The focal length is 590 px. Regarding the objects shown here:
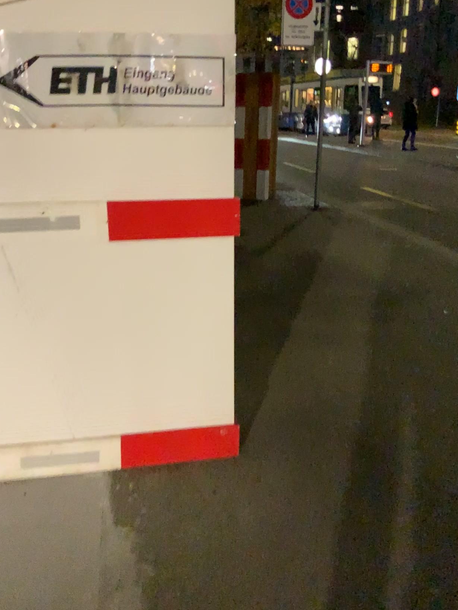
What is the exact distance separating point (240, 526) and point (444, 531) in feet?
2.38

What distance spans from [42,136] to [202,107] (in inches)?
22.1

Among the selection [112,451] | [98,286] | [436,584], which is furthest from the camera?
[112,451]

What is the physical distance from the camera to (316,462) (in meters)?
2.51

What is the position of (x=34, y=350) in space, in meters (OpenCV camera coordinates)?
(-0.73, 0.17, 2.24)

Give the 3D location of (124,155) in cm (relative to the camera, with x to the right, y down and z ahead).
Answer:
(-38, -53, 209)

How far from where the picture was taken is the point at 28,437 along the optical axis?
2381 millimetres

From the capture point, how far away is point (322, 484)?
7.78 feet

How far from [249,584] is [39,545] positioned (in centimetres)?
72

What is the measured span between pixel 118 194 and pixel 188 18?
2.15ft

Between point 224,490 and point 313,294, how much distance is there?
8.32ft

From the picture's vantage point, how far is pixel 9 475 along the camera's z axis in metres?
2.36

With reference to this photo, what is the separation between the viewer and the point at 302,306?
173 inches

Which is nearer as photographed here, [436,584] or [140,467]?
[436,584]

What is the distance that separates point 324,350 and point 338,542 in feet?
5.61

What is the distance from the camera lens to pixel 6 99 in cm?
191

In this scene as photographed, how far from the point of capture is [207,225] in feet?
7.32

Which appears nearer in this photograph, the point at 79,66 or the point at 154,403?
the point at 79,66

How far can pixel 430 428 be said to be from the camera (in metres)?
2.80

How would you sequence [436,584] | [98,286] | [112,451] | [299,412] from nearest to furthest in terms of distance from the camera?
[436,584] < [98,286] < [112,451] < [299,412]

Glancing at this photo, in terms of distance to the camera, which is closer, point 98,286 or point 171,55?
point 171,55

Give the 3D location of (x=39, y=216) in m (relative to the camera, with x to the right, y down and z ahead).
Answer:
(-0.67, -0.31, 2.09)

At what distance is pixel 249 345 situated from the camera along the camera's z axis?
3703 millimetres
